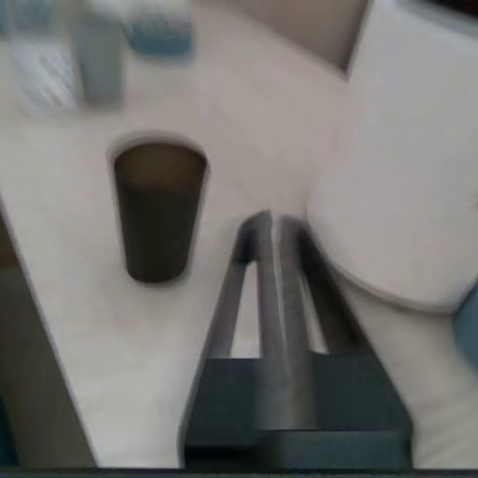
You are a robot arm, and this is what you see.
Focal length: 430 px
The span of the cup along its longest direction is 12.7 cm.
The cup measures 6.5 cm across.
